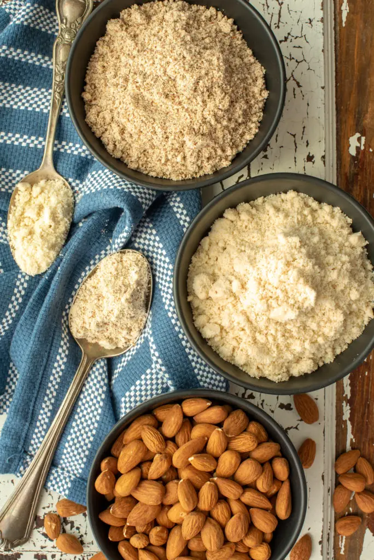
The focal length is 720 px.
For my lab report, what is the width of the almond flour @ x=112, y=301, in millimetres? No need to be exact. -> 48 mm.
How much distance separates the camera from the almond flour @ x=112, y=301, in millimetres? No need to be exact. -> 469 mm.
